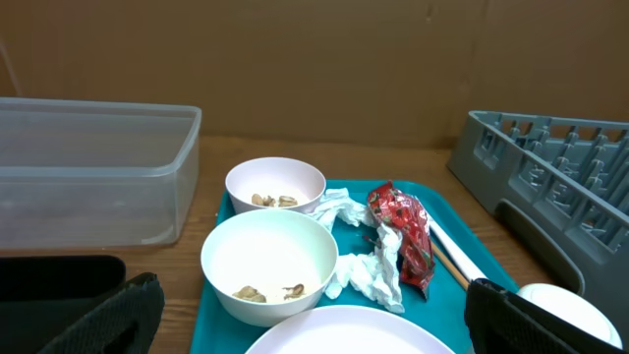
> When packing items in order from the camera's right side to its left side, would the gripper be packed before the red wrapper?
no
> Would a sideways shift to the camera's left take the gripper away from or toward the red wrapper?
away from
